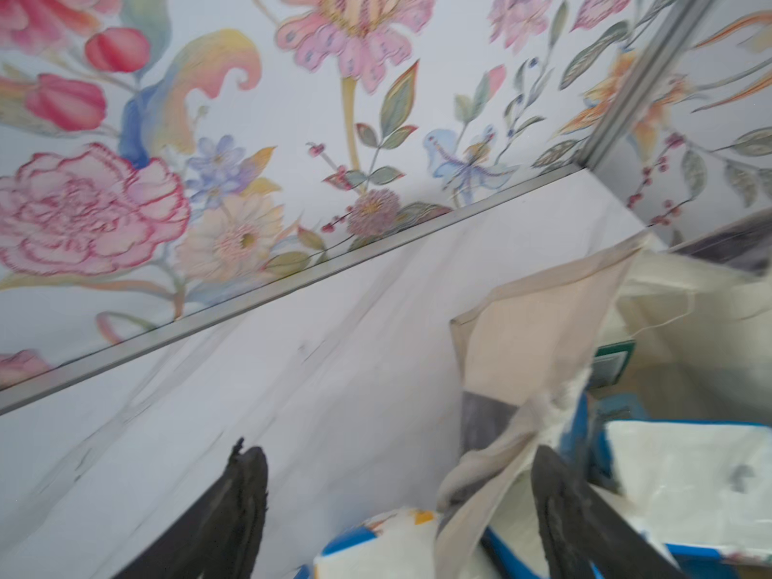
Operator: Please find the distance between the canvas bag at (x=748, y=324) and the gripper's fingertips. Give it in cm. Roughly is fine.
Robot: 28 cm
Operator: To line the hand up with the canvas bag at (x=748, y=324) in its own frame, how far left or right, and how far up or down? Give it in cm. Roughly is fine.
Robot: right: 25 cm, then down: 4 cm
